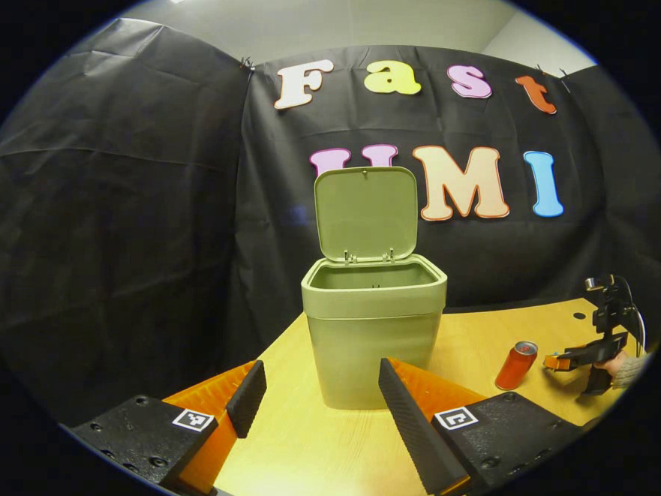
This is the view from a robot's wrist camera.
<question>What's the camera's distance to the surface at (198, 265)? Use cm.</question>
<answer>From the lens, the surface at (198, 265) is about 68.8 cm away.</answer>
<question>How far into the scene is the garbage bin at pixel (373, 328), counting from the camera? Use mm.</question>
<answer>From the lens, the garbage bin at pixel (373, 328) is about 280 mm away.</answer>
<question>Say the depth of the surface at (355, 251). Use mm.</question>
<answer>In camera coordinates, the surface at (355, 251) has a depth of 438 mm.</answer>
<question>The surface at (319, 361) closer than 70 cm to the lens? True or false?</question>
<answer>True</answer>
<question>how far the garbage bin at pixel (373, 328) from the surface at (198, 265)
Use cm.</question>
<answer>A straight line from the garbage bin at pixel (373, 328) to the surface at (198, 265) would be 63.6 cm long.</answer>
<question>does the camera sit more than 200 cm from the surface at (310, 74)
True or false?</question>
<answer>False</answer>
